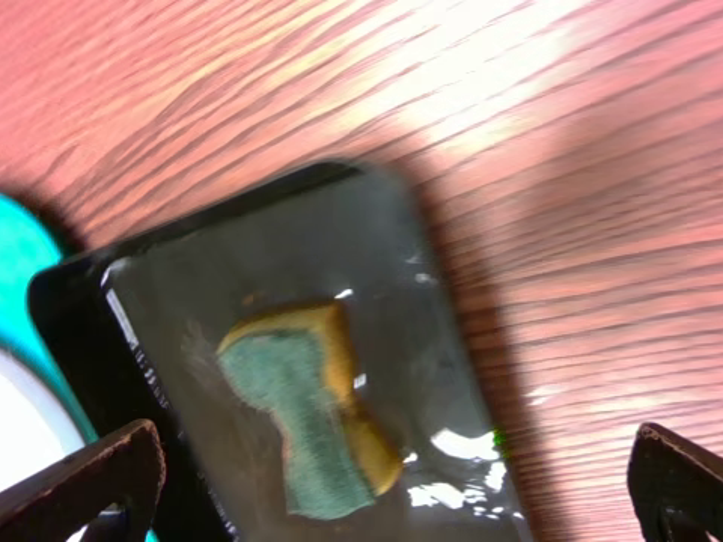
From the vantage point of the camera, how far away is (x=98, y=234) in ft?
0.853

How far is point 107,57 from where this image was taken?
8.84 inches

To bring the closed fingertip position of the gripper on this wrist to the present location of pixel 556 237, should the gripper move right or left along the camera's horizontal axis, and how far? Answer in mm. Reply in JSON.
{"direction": "right", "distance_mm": 70}

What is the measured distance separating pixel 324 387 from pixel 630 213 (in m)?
0.138

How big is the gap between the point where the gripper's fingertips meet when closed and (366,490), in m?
0.143

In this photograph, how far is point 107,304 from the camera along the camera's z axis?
26.0 centimetres

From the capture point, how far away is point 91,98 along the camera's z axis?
23.5 centimetres

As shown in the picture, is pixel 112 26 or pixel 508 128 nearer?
pixel 508 128

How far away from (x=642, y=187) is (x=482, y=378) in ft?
0.334

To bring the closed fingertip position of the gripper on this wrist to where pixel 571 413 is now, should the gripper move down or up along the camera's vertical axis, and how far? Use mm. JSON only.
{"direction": "down", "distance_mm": 27}

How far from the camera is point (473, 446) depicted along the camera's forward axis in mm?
221

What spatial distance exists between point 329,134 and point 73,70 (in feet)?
0.423

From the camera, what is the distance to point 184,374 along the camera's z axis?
0.263m

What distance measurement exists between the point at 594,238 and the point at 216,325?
177mm

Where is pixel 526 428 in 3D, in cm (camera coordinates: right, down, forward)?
(7.5, 7.1, 21.6)

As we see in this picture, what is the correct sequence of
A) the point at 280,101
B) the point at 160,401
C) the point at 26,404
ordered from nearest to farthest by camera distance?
the point at 280,101 → the point at 160,401 → the point at 26,404

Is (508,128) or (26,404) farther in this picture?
(26,404)

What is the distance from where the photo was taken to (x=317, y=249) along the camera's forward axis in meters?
0.215

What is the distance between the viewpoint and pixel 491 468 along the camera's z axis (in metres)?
0.222

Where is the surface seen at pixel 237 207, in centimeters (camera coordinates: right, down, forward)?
(-5.2, -2.7, 21.0)

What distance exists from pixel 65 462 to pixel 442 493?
7.74 inches

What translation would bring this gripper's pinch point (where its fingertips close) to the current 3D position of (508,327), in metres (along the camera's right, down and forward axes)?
(0.056, -0.011, 0.109)

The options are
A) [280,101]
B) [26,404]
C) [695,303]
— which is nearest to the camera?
[695,303]

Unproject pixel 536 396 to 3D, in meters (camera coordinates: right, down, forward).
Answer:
(0.077, 0.055, 0.209)

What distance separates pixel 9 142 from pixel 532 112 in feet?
0.840

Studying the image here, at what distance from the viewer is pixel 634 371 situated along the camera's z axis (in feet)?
0.629

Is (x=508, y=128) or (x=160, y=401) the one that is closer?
(x=508, y=128)
